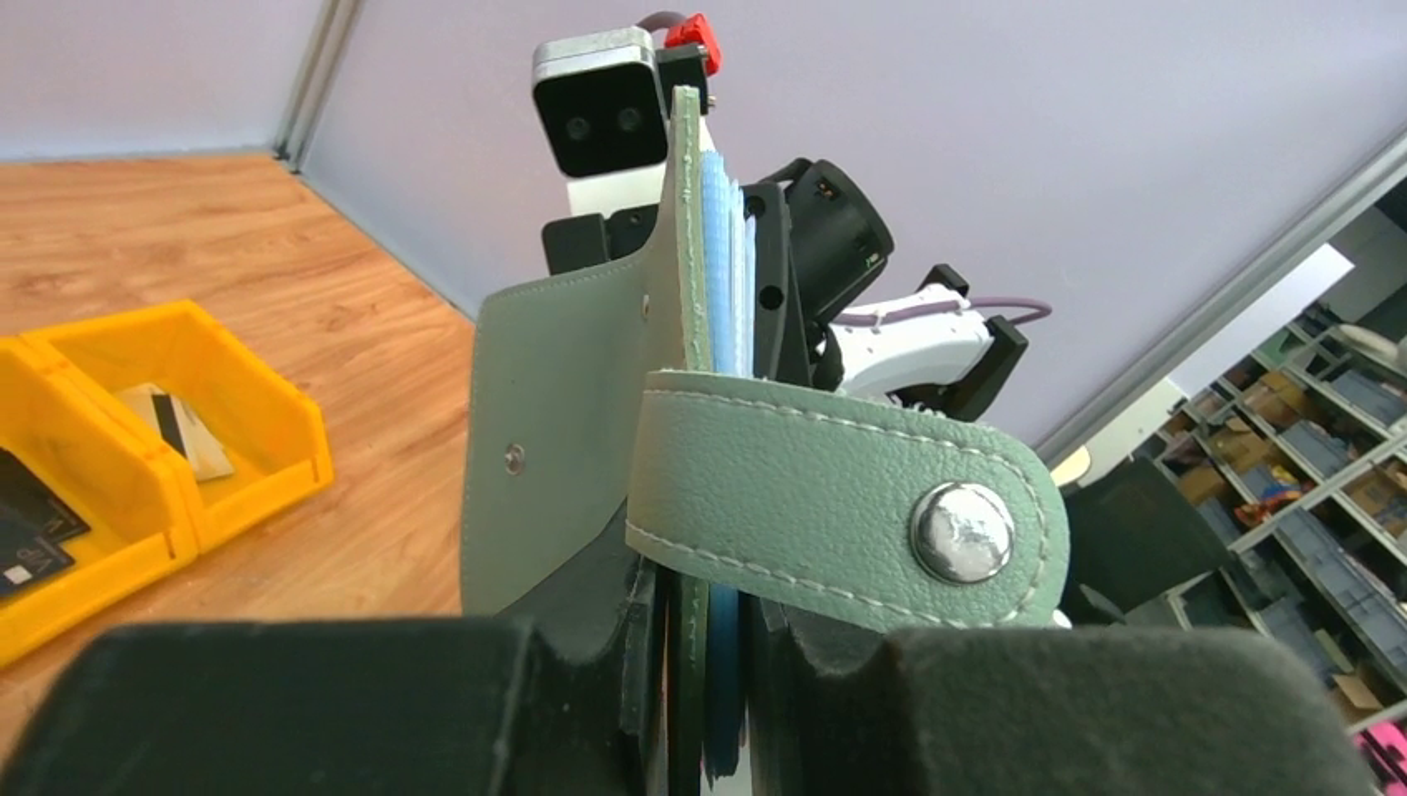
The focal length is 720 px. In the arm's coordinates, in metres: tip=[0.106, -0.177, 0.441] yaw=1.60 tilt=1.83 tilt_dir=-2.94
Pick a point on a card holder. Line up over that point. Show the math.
Card holder: pixel (563, 431)
Going straight down, the gripper lands: below the picture
Offset right in the picture: about -0.031 m
Offset up in the picture: about 0.011 m
Picture right, in the arm's axes = (cos(yaw), sin(yaw)) = (cos(1.60), sin(1.60)) = (-0.029, 1.000)
Picture up, in the arm's axes = (-sin(yaw), cos(yaw)) = (-1.000, -0.029)
Move = offset right * picture right + offset up * picture up = -0.031 * (-0.029, 1.000) + 0.011 * (-1.000, -0.029) = (-0.010, -0.031) m
New position = tip + move = (0.106, -0.177) + (-0.010, -0.031) = (0.096, -0.208) m
Length of the move = sqrt((-0.010)^2 + (-0.031)^2) = 0.033 m
Lined up to begin with (within 0.02 m)? 0.033 >= 0.02, so no
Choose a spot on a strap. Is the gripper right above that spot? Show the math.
Strap: pixel (797, 490)
Going straight down, the gripper lands: below the picture
Offset right in the picture: about -0.011 m
Offset up in the picture: about -0.047 m (as if seen from straight overhead; perspective puts the point's pixel above the landing spot)
Picture right, in the arm's axes = (cos(yaw), sin(yaw)) = (cos(1.60), sin(1.60)) = (-0.029, 1.000)
Picture up, in the arm's axes = (-sin(yaw), cos(yaw)) = (-1.000, -0.029)
Move = offset right * picture right + offset up * picture up = -0.011 * (-0.029, 1.000) + (-0.047) * (-1.000, -0.029) = (0.047, -0.010) m
New position = tip + move = (0.106, -0.177) + (0.047, -0.010) = (0.153, -0.187) m
Length of the move = sqrt(0.047^2 + (-0.010)^2) = 0.048 m
Lined up (within 0.02 m)? 0.048 >= 0.02, so no
